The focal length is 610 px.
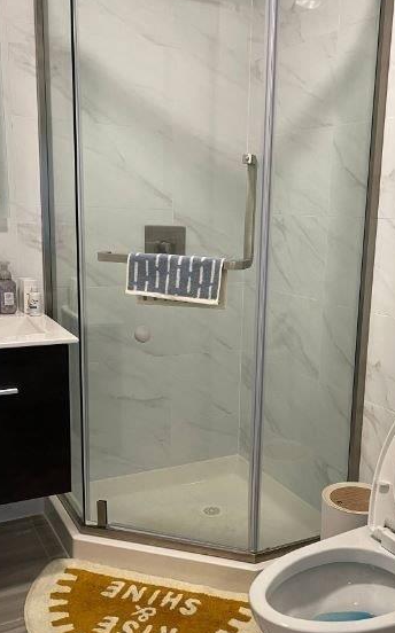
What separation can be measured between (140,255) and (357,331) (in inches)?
32.8

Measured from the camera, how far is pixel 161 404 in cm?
250

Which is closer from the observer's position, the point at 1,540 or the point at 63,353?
the point at 63,353

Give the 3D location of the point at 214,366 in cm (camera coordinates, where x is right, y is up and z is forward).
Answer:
(7, -20, 247)

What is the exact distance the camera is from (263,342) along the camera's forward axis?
2045 millimetres

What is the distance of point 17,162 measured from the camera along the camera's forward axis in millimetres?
2383

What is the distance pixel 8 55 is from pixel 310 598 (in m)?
2.11

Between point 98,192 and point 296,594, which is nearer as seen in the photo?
point 296,594

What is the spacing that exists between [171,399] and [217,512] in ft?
1.63

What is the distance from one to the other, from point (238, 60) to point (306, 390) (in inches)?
47.4

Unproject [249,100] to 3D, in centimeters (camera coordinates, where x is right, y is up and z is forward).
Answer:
(18, 73, 210)

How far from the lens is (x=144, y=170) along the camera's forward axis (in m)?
2.26

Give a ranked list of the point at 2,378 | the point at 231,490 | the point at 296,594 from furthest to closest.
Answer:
the point at 231,490
the point at 2,378
the point at 296,594

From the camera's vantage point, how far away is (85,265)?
7.33 ft

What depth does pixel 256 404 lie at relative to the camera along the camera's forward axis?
2.10m

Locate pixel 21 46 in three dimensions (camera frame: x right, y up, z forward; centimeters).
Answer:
(-66, 101, 233)

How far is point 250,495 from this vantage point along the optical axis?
7.07 ft

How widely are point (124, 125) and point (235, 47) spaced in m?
0.48

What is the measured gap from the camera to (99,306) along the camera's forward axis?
2.27 metres

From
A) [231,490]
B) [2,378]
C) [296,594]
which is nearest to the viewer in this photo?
[296,594]

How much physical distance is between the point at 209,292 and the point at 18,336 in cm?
65

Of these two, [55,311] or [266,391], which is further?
[55,311]

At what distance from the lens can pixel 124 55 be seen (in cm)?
222
